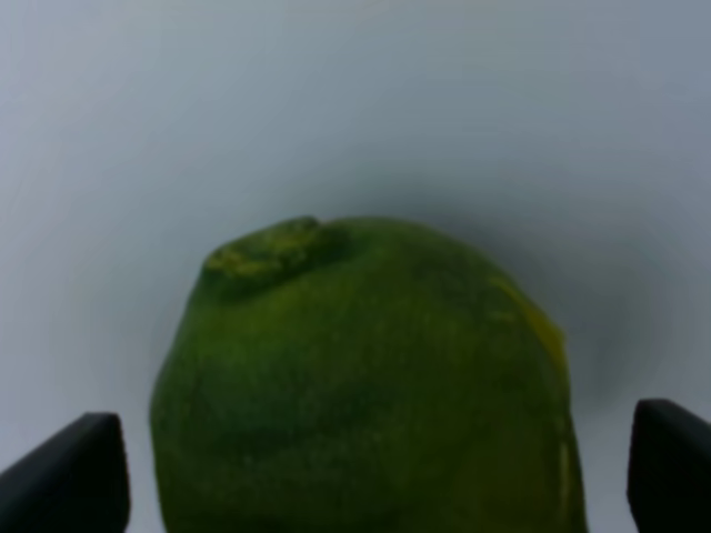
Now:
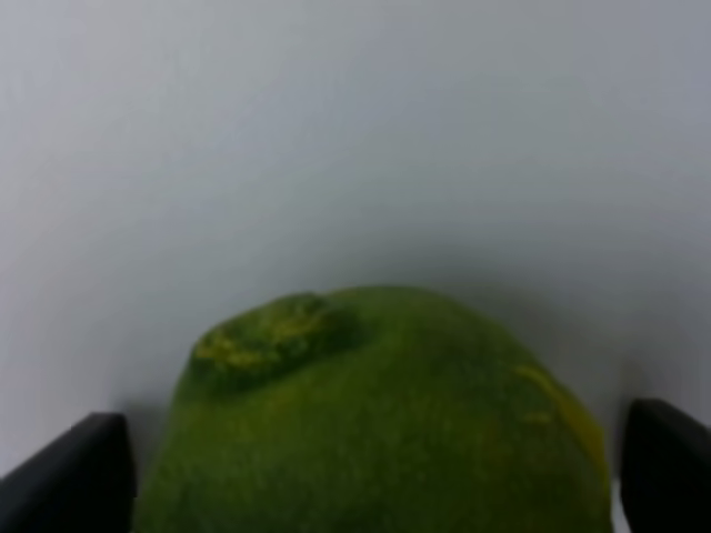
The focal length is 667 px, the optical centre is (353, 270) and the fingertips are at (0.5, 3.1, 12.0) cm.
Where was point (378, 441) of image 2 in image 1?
[366, 330]
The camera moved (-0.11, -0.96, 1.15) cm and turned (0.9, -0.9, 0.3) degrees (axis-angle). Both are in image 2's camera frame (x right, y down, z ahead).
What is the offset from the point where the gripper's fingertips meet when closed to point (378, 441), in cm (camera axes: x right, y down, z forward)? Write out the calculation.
Same point in image 1: (366, 330)
Lens distortion: small
Corrected for the turn = (366, 330) rotated by (-0.9, 0.9, -0.3) degrees = (377, 341)
Shift in y = 341 − 441 = -100 px
Pixels from centre = 341 − 270 = 71 px
Depth = (focal length × move down − pixels from centre × move ahead) ÷ shift = (667 × (-0.96) − 71 × 1.15) ÷ (-100) = (-640.32 − 81.65) ÷ (-100) = -721.97 ÷ (-100) = 7.2 cm
Right of the camera = (x − centre x) × depth ÷ focal length = (378 − 353) × 7.2 ÷ 667 = 0.3 cm
Down from the camera = (y − centre y) × depth ÷ focal length = (441 − 270) × 7.2 ÷ 667 = 1.8 cm
Offset = (right, down, depth) − fingertips = (0.3, 1.8, 7.2) − (0.5, 3.1, 12.0) = (-0.2, -1.3, -4.8) cm
Between the fingers? no
